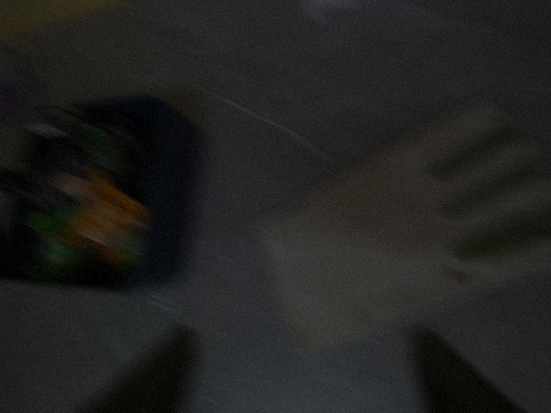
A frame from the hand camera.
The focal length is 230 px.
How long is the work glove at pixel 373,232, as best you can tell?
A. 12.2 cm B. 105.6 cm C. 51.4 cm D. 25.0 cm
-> D
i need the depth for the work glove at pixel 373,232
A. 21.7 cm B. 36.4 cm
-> A
